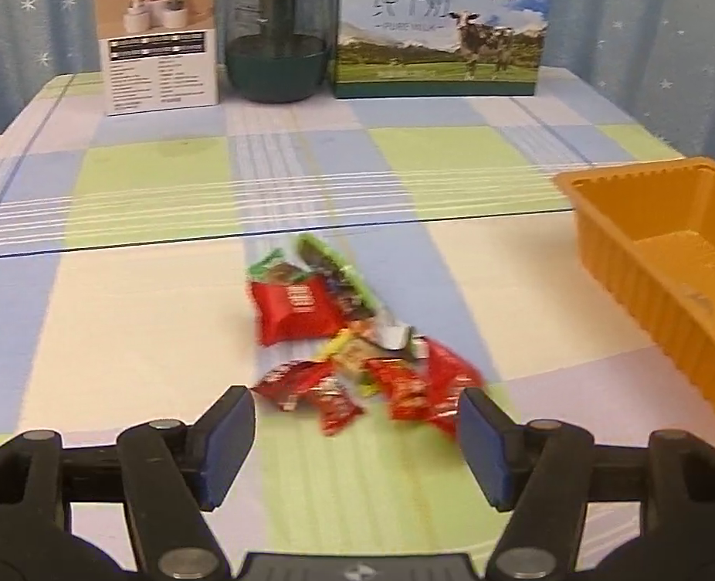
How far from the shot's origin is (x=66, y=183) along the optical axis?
0.487 m

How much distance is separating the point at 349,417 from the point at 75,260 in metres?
0.249

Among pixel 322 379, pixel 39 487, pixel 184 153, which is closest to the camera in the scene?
pixel 39 487

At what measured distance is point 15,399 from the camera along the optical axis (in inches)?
12.04

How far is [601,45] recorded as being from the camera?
0.849 m

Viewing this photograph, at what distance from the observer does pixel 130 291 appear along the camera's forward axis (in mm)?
388

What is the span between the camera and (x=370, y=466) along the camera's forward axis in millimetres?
298

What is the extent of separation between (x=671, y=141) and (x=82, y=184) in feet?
3.190

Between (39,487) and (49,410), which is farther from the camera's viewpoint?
(49,410)

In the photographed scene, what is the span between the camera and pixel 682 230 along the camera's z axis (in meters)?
0.491

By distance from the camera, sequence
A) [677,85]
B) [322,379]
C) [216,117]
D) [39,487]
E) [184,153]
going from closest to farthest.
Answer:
[39,487], [322,379], [184,153], [216,117], [677,85]

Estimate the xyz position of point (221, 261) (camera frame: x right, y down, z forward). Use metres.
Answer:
(-0.100, -0.021, 0.420)

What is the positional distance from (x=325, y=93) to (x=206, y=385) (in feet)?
1.527

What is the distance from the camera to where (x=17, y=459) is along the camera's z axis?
0.268 feet

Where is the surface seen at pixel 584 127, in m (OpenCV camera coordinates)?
(0.283, -0.200, 0.657)

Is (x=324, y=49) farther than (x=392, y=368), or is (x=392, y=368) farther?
(x=324, y=49)

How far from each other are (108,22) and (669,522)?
25.75 inches

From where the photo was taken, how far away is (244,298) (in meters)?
0.392

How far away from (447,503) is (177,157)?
1.345 feet

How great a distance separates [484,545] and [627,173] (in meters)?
0.328

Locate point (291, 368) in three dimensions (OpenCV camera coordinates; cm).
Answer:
(-3.8, 4.5, 32.9)

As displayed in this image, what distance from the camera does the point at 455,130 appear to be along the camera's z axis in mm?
617

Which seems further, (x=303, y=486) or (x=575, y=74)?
(x=575, y=74)
